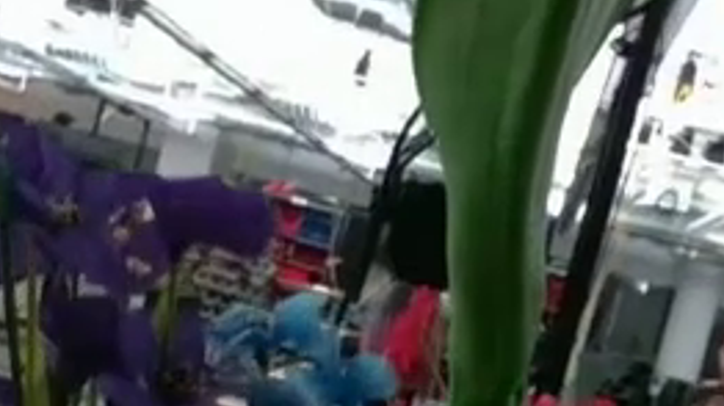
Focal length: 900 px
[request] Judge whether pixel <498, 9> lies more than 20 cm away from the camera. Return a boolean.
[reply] False
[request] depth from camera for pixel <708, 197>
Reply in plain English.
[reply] Estimated at 474 cm.
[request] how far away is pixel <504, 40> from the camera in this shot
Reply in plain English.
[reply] It's 10 cm away.
